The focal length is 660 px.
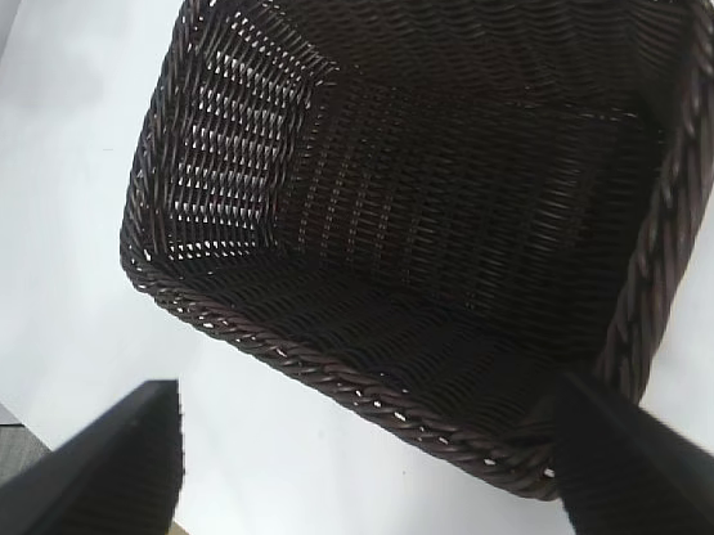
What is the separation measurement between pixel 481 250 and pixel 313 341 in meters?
0.111

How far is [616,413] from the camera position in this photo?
3.93 inches

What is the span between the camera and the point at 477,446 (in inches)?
9.36

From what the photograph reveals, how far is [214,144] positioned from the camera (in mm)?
397

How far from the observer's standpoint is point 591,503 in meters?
0.106

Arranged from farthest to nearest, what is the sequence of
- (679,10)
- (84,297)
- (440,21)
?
(84,297), (440,21), (679,10)

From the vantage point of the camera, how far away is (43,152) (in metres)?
0.606

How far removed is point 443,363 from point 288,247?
6.16 inches

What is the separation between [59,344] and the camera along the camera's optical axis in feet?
1.737

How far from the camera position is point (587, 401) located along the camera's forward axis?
0.345 ft

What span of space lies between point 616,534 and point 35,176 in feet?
2.025

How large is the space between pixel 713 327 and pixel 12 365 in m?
0.518

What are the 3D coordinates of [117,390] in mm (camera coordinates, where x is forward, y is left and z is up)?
(482, 173, -89)

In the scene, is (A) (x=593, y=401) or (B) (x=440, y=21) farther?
(B) (x=440, y=21)

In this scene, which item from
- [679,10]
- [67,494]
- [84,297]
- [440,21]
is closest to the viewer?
[67,494]

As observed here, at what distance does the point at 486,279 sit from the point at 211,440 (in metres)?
0.206

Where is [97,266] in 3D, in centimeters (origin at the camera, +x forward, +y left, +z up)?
(52.7, 20.7, 0.1)

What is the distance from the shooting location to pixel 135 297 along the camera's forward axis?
49.5 cm

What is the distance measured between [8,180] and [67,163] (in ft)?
0.296

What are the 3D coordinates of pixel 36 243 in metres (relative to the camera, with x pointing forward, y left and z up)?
(0.579, 0.280, 0.021)

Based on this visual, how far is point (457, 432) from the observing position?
24.4cm

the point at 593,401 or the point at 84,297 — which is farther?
the point at 84,297

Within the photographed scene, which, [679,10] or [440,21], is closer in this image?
[679,10]
